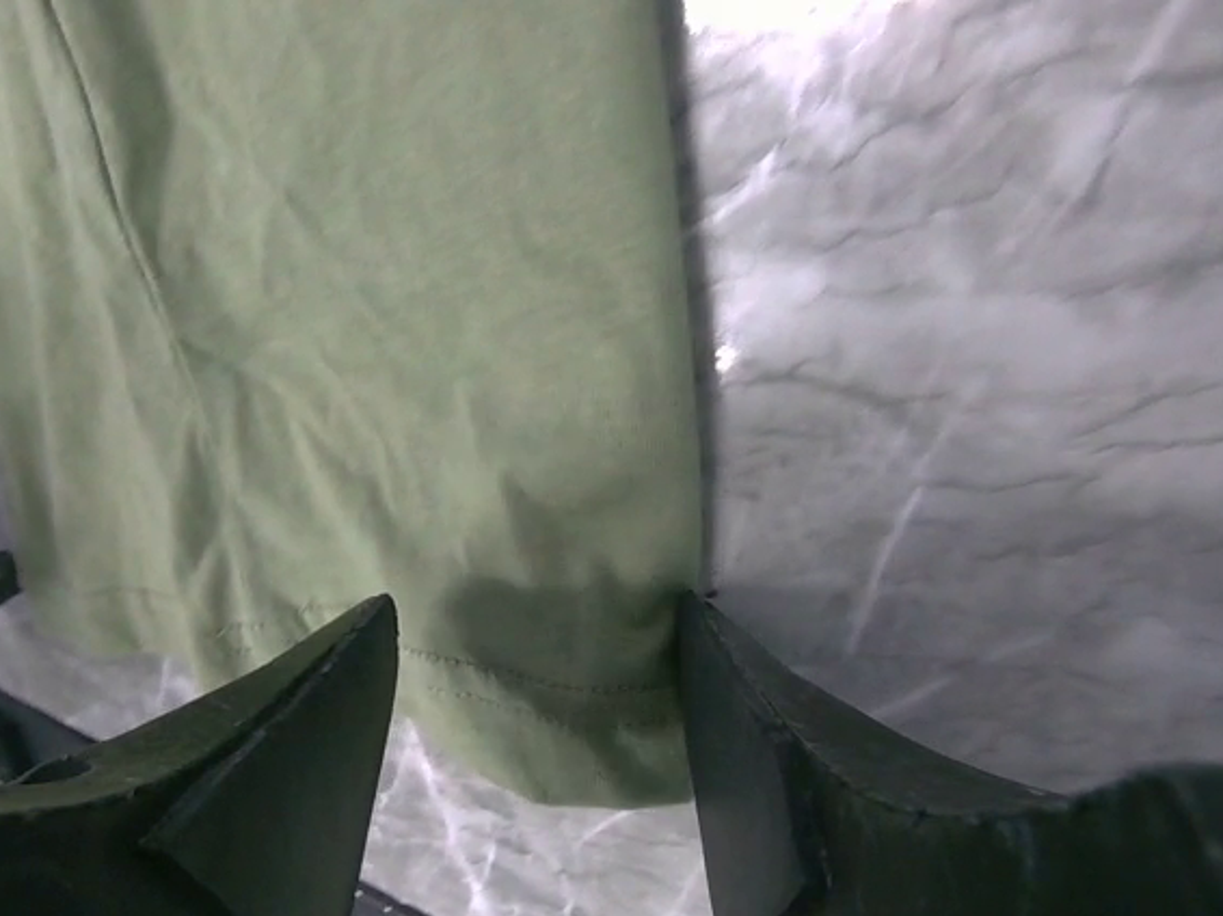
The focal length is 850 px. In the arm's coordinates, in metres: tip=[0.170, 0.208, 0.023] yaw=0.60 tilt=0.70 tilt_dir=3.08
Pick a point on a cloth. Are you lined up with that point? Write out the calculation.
Cloth: pixel (297, 290)
Going straight down, the gripper lands at: (569, 592)
Offset right in the image: about -0.067 m
Offset up in the image: about 0.047 m
Image right, in the arm's axes = (cos(yaw), sin(yaw)) = (cos(0.60), sin(0.60)) = (0.825, 0.565)
Image up, in the arm's axes = (-sin(yaw), cos(yaw)) = (-0.565, 0.825)
Move = offset right * image right + offset up * image up = -0.067 * (0.825, 0.565) + 0.047 * (-0.565, 0.825) = (-0.082, 0.001) m
Goal = tip + move = (0.170, 0.208) + (-0.082, 0.001) = (0.088, 0.209) m
Length of the move = sqrt((-0.082)^2 + 0.001^2) = 0.082 m
Lined up (within 0.02 m)? 0.082 >= 0.02, so no
